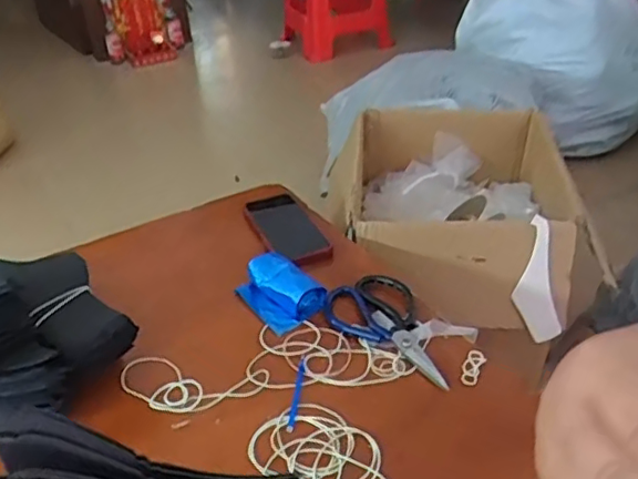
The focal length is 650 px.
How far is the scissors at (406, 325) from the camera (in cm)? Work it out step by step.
Opposite edges: (322, 311), (446, 380)
True size across the line of sight ≈ 16.4 cm
Size in the image = sqrt((446 - 322)^2 + (380 - 311)^2) = 142 px
Depth = focal length * true size / size in the image = 650 * 16.4 / 142 = 75.1 cm
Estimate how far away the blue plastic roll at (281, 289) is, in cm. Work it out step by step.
Opposite edges: (248, 262), (309, 318)
True size across the line of sight ≈ 10.1 cm
Size in the image = sqrt((309 - 248)^2 + (318 - 262)^2) = 83 px
Depth = focal length * true size / size in the image = 650 * 10.1 / 83 = 79.1 cm
